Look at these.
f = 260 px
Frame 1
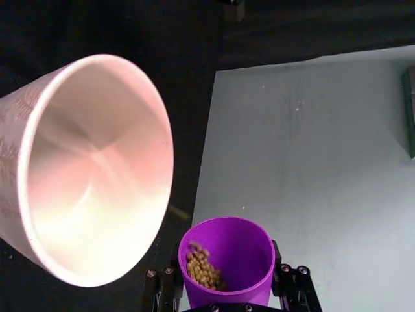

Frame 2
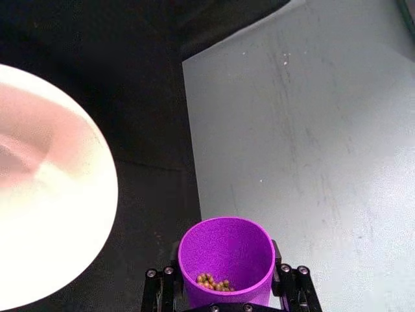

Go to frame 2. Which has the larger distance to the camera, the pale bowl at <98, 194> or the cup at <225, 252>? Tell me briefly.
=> The pale bowl.
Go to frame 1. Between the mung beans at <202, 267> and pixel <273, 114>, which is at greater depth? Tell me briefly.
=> Pixel <273, 114> sits farther back.
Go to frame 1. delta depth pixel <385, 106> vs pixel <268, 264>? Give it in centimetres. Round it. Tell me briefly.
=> Close to 55 centimeters.
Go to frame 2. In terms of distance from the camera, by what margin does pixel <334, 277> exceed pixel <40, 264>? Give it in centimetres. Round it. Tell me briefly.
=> The gap is 43 centimeters.
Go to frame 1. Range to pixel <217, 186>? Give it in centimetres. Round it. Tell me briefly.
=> Somewhere near 77 centimeters.
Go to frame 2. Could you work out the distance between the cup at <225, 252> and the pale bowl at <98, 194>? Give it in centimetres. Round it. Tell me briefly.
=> Just about 10 centimeters.
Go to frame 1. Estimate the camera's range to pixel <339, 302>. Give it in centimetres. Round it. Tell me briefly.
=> Pixel <339, 302> sits about 61 centimeters away.
